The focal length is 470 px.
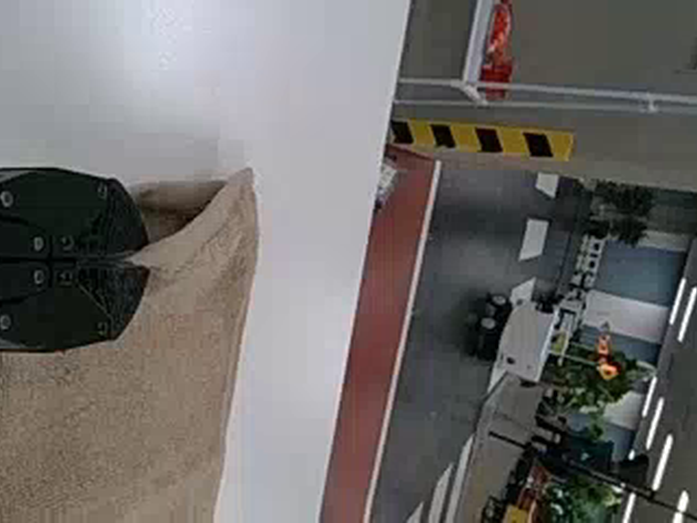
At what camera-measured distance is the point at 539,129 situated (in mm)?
1834

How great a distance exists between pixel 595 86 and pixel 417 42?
72.6cm

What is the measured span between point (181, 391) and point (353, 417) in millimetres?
2669

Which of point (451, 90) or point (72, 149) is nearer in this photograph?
point (72, 149)

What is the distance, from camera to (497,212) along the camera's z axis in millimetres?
4709

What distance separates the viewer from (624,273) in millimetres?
12992

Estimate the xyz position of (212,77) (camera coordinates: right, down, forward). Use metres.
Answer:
(-0.081, -0.109, 0.272)

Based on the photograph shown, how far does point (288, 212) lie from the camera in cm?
36.4

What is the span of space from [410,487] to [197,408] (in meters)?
4.347

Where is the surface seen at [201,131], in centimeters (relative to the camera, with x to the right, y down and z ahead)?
(-8.8, -7.7, 27.4)

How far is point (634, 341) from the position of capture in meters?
12.723

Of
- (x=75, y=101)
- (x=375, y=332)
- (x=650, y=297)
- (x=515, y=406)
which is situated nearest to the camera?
(x=75, y=101)

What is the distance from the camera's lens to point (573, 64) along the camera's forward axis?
176.9 cm

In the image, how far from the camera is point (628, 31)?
5.530ft

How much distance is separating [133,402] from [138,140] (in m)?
0.149

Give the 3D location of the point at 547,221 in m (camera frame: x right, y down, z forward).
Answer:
(3.104, -0.634, 7.699)

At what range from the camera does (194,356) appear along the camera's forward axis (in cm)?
29.6

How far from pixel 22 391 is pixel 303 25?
0.940 ft

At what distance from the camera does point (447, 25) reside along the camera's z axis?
6.477 feet

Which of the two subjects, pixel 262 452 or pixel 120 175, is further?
pixel 262 452

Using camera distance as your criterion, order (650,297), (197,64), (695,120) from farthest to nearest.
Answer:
(650,297) > (695,120) > (197,64)

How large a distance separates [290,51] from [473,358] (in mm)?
5207

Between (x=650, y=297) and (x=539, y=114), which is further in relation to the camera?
(x=650, y=297)
